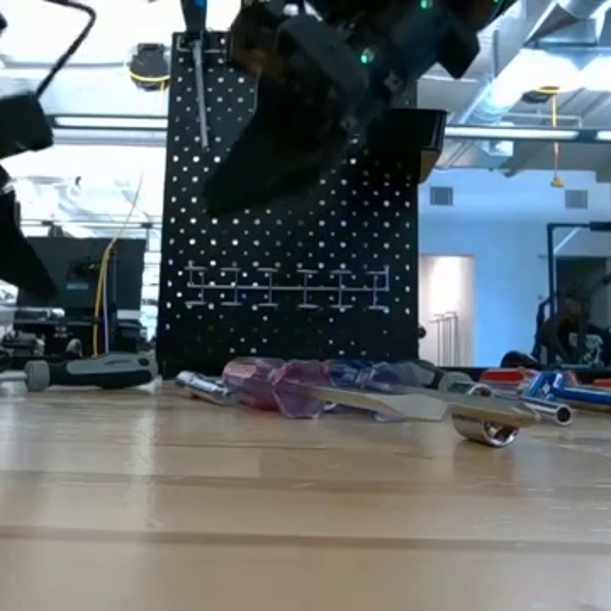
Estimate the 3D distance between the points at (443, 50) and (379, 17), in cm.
5.4
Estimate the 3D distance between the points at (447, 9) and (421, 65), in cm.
3.8
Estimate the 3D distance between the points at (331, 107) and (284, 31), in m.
0.053
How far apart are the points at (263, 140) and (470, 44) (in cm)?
16.3
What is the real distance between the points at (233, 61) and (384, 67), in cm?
10.9
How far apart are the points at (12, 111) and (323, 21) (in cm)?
21.4
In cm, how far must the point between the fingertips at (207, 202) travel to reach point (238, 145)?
4.6
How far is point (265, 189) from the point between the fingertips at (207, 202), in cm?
5.1
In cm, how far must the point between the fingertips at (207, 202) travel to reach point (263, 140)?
5.7
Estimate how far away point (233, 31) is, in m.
0.356
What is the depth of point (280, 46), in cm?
30.7
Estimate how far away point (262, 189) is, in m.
0.394
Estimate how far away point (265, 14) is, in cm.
33.9
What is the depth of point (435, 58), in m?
0.384
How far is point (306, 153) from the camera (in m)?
0.329
